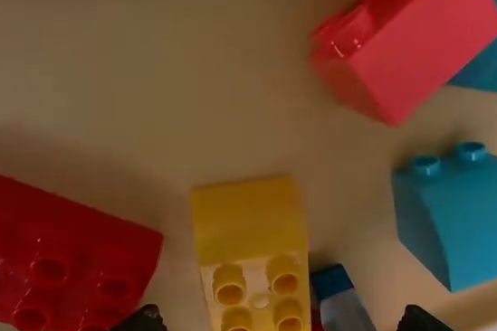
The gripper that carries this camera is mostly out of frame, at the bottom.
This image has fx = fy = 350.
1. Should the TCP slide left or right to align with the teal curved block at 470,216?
right
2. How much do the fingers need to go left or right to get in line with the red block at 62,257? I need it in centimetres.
6 cm left
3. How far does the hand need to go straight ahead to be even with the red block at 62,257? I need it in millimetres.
5 mm
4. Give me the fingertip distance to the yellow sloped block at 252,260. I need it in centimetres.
2 cm
